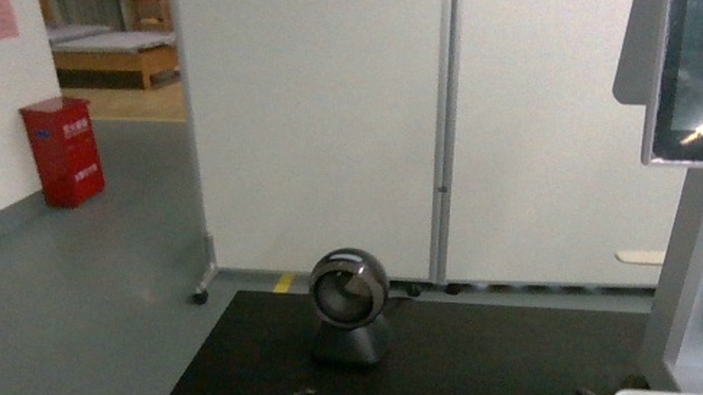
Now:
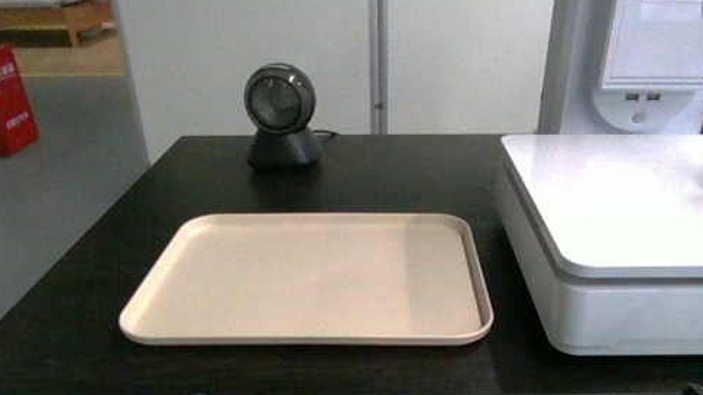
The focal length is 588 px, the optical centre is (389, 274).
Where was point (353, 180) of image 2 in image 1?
[427, 385]
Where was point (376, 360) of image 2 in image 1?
out of view
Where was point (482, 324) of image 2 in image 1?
out of view
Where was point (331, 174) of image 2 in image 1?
[402, 367]
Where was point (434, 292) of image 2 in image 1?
out of view
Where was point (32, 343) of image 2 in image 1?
out of view
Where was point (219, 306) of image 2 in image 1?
out of view
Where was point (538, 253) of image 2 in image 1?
out of view
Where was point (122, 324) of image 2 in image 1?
out of view
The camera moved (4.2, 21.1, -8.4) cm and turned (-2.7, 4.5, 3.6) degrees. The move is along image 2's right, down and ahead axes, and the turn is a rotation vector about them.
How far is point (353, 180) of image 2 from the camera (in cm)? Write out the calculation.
Same point in image 1: (427, 385)
Lens distortion: small
Without the rotation = (427, 385) rotated by (2.7, -4.5, -3.6) degrees = (387, 355)
Shift in y = 355 - 180 = 175 px
Pixels from centre = 355 - 274 = 81 px
Depth = (focal length * move down - pixels from centre * move ahead) / shift = (588 * 21.1 - 81 * (-8.4)) / 175 = (12406.8 - (-680.4)) / 175 = 13087.2 / 175 = 74.8 cm
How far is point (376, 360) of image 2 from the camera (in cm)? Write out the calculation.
Same point in image 1: out of view, so can't triangulate
Estimated depth ~ 43.5 cm
